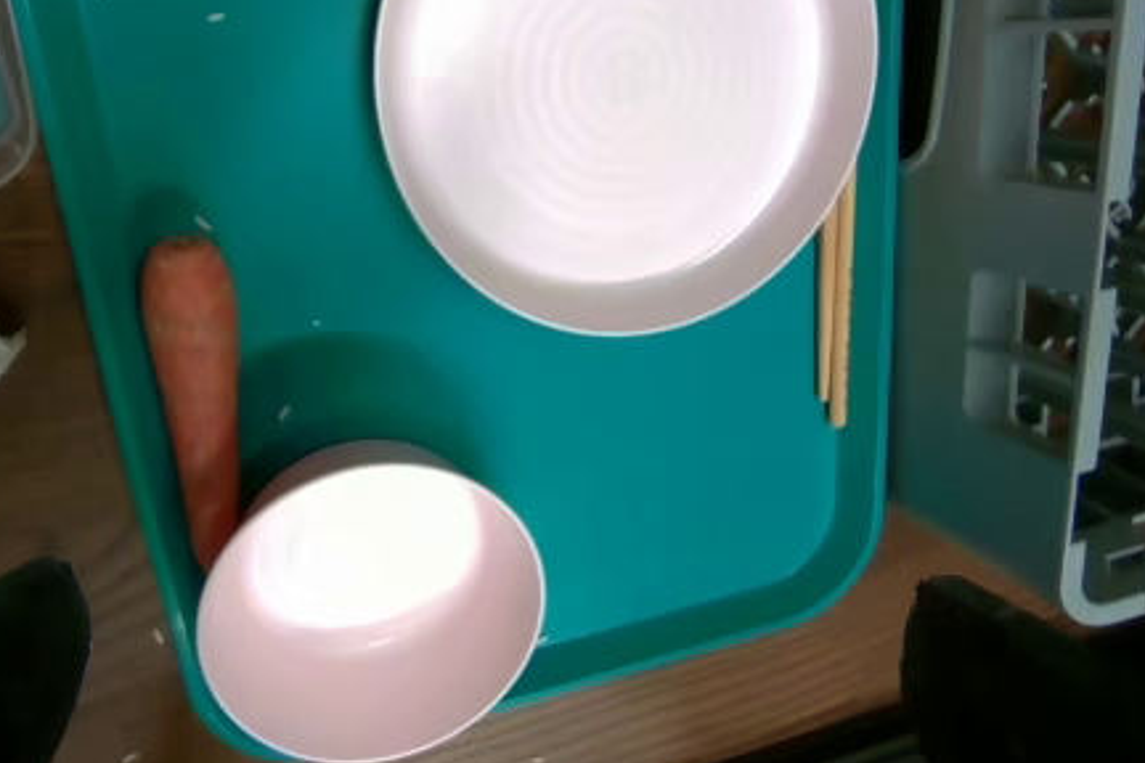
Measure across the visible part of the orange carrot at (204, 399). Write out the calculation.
Real size ≈ 2.4 cm
Edges: (164, 408), (237, 393)
Size in pixels = sqrt((237 - 164)^2 + (408 - 393)^2) = 75 px
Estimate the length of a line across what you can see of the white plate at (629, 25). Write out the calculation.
Real size ≈ 18.5 cm
Edges: (377, 78), (873, 78)
Size in pixels = 873 - 377 = 496 px
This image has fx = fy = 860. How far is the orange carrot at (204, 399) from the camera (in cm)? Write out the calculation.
Distance = focal length * real size / size in pixels = 860 * 2.4 / 75 = 27.5 cm
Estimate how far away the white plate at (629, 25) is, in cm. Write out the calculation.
Distance = focal length * real size / size in pixels = 860 * 18.5 / 496 = 32.1 cm
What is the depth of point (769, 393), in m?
0.37
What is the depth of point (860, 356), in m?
0.37
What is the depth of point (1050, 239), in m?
0.28
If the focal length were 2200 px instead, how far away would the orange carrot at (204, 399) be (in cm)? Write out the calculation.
Distance = focal length * real size / size in pixels = 2200 * 2.4 / 75 = 70.4 cm
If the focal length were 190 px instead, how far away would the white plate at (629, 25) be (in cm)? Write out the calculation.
Distance = focal length * real size / size in pixels = 190 * 18.5 / 496 = 7.1 cm
